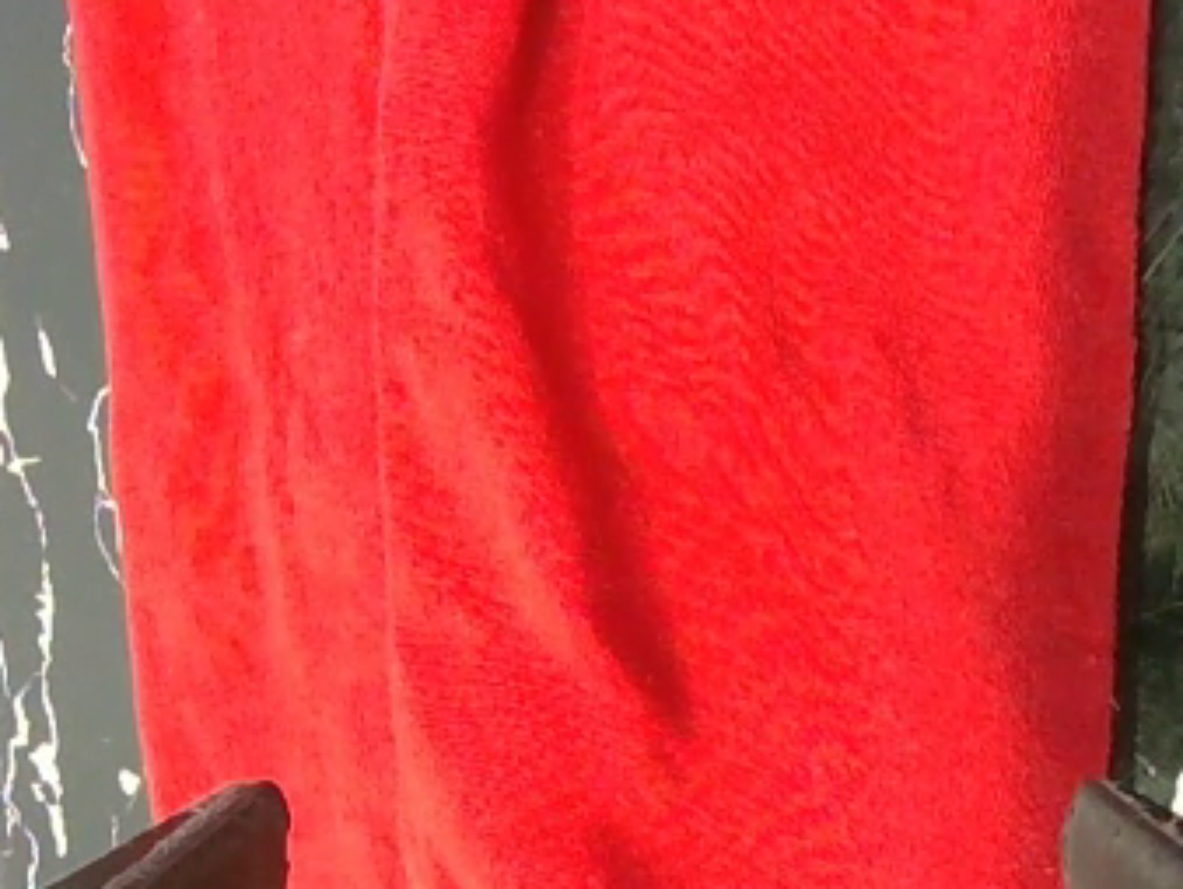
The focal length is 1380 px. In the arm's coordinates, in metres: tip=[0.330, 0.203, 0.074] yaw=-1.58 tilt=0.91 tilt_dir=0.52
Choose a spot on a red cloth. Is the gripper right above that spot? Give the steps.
Red cloth: pixel (614, 180)
Going straight down, the gripper lands at: (890, 737)
Error right in the image ≈ -0.041 m
Error up in the image ≈ 0.082 m
Image right, in the arm's axes = (cos(yaw), sin(yaw)) = (cos(-1.58), sin(-1.58)) = (-0.009, -1.000)
Image up, in the arm's axes = (-sin(yaw), cos(yaw)) = (1.000, -0.009)
Move = error right × image right + error up × image up = -0.041 × (-0.009, -1.000) + 0.082 × (1.000, -0.009) = (0.082, 0.040) m
New position = tip + move = (0.330, 0.203) + (0.082, 0.040) = (0.412, 0.243) m
Distance to move = √(0.082² + 0.040²) = 0.091 m
Lined up (within 0.02 m)? 0.091 ≥ 0.02, so no
